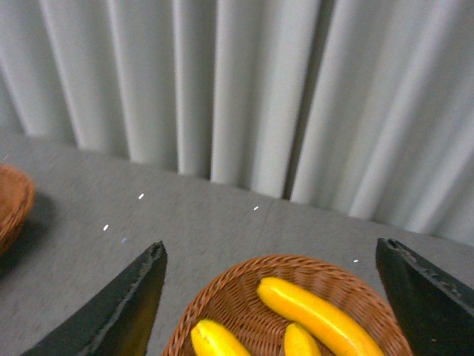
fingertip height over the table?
29.3 centimetres
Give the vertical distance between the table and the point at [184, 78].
21.1 centimetres
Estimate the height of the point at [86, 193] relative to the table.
0.0 centimetres
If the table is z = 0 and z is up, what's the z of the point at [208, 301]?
6.5 centimetres
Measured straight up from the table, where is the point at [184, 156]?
4.8 centimetres
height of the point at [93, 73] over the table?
18.3 centimetres
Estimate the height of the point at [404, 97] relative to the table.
24.2 centimetres
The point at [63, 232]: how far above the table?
0.0 centimetres
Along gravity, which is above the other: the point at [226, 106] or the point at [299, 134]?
the point at [226, 106]
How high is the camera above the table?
36.8 centimetres
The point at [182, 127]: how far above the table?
11.8 centimetres
